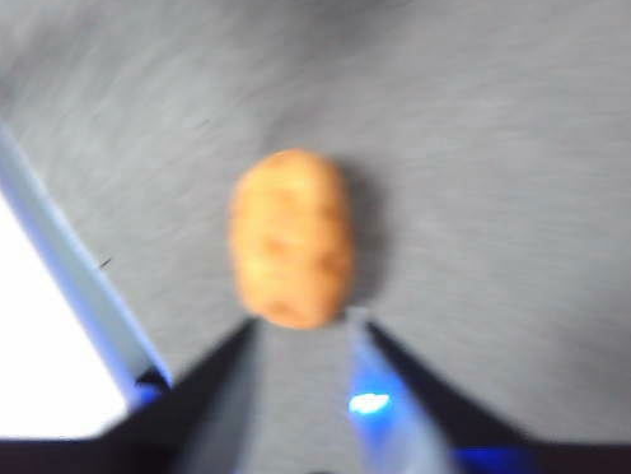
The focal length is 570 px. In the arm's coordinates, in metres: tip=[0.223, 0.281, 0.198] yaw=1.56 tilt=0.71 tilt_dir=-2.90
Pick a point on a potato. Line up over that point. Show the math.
Potato: at (291, 231)
Spot straight below the gripper: (382, 370)
Error right in the image ≈ -0.039 m
Error up in the image ≈ 0.065 m
Image right, in the arm's axes = (cos(yaw), sin(yaw)) = (cos(1.56), sin(1.56)) = (0.011, 1.000)
Image up, in the arm's axes = (-sin(yaw), cos(yaw)) = (-1.000, 0.011)
Move = error right · image right + error up · image up = -0.039 · (0.011, 1.000) + 0.065 · (-1.000, 0.011) = (-0.065, -0.038) m
Goal = tip + move = (0.223, 0.281) + (-0.065, -0.038) = (0.158, 0.243) m
Length of the move = √((-0.065)² + (-0.038)²) = 0.075 m
Lined up to begin with (within 0.02 m)? 0.075 ≥ 0.02, so no
